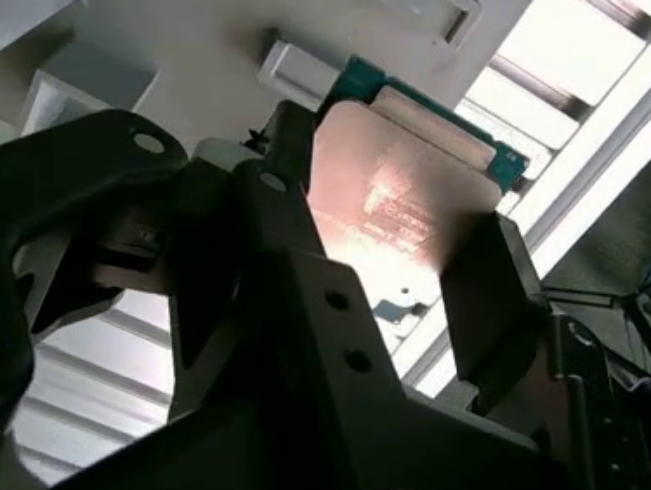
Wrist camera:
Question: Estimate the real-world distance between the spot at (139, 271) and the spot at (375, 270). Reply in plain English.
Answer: ~6.0 cm

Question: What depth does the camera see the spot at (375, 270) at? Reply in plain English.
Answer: Looks like 15.4 cm.

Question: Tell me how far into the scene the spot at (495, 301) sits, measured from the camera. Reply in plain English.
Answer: I'd estimate 13.3 cm.

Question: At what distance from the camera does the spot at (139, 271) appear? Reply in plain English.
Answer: Looks like 11.1 cm.

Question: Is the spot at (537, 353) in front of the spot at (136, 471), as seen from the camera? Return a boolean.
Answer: false

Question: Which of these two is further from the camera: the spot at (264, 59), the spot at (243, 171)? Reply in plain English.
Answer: It's the spot at (264, 59).

